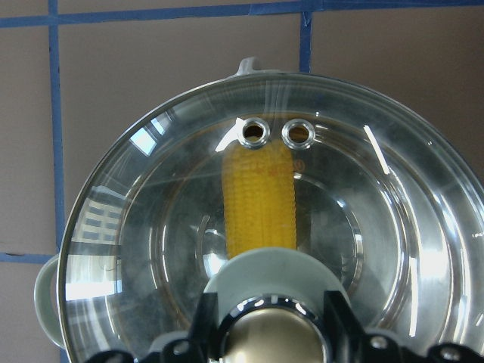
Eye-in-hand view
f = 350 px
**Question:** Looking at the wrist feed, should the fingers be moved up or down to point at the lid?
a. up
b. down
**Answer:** a

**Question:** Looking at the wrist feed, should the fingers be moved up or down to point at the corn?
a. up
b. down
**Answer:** a

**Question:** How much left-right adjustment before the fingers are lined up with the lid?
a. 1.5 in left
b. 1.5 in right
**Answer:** b

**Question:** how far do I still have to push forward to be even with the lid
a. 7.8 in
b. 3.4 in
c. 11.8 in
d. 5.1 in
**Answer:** b

